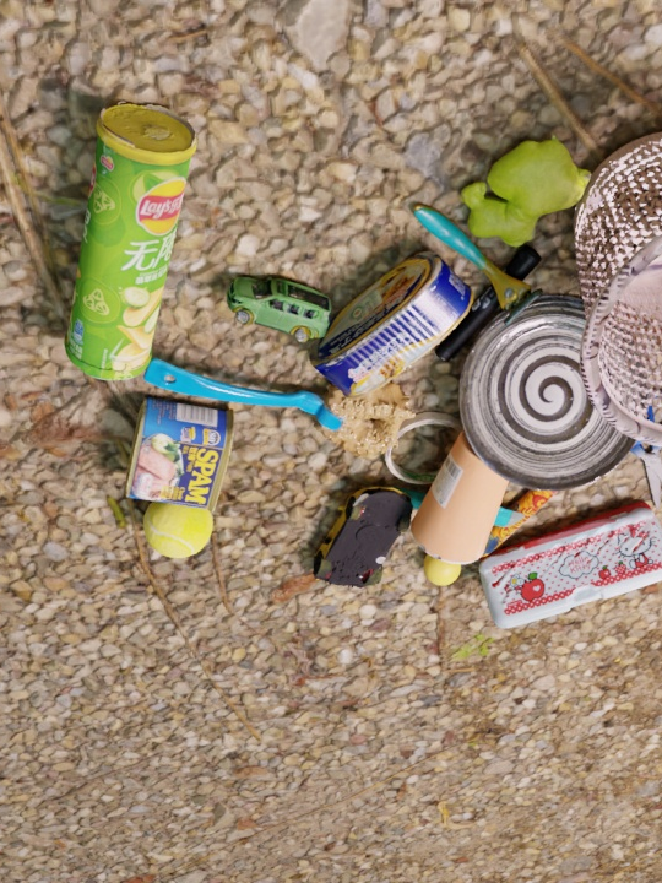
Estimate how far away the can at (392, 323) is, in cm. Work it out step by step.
Edge pixels: (325, 378), (455, 273)
Real size parallel to the image plane ≈ 14.3 cm
Size in the image = √((455 - 325)² + (378 - 273)²) = 167 px
Focal length ≈ 1120 px
Distance from the camera = focal length × real size / size in the image = 1120 × 14.3 / 167 = 95.9 cm
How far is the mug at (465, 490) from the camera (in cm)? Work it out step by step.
Edge pixels: (481, 459), (430, 556)
Real size parallel to the image plane ≈ 10.5 cm
Size in the image = √((481 - 430)² + (556 - 459)²) = 110 px
Distance from the camera = focal length × real size / size in the image = 1120 × 10.5 / 110 = 106.9 cm
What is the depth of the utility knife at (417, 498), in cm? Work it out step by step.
Edge pixels: (410, 503), (526, 517)
Real size parallel to the image plane ≈ 12.0 cm
Size in the image = √((526 - 410)² + (517 - 503)²) = 117 px
Distance from the camera = focal length × real size / size in the image = 1120 × 12.0 / 117 = 114.9 cm
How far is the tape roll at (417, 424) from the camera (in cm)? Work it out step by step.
Edge pixels: (438, 411), (404, 482)
Real size parallel to the image plane ≈ 7.7 cm
Size in the image = √((438 - 404)² + (482 - 411)²) = 79 px
Distance from the camera = focal length × real size / size in the image = 1120 × 7.7 / 79 = 109.2 cm
